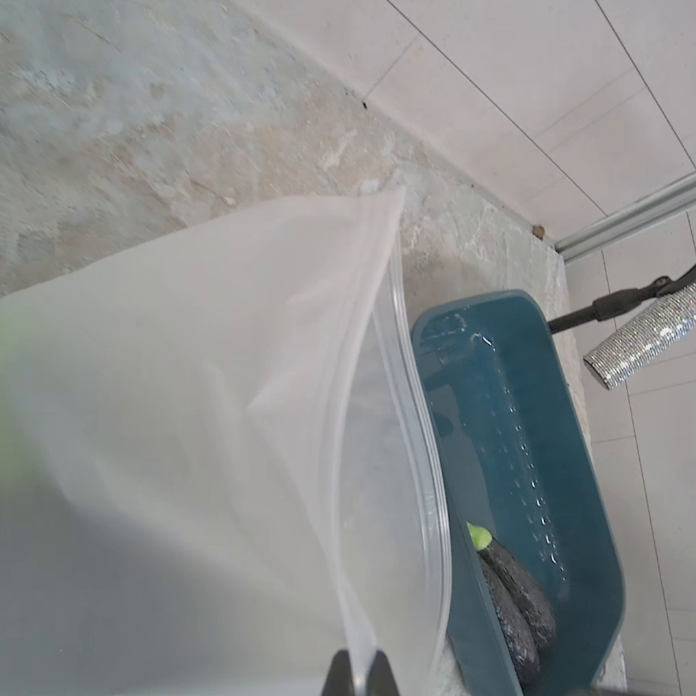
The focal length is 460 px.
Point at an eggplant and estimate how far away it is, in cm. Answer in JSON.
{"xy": [527, 594], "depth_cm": 43.7}
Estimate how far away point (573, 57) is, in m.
0.47
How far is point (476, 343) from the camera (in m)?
0.52
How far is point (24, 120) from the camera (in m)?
0.25
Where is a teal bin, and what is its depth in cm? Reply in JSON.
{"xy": [513, 448], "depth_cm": 52.8}
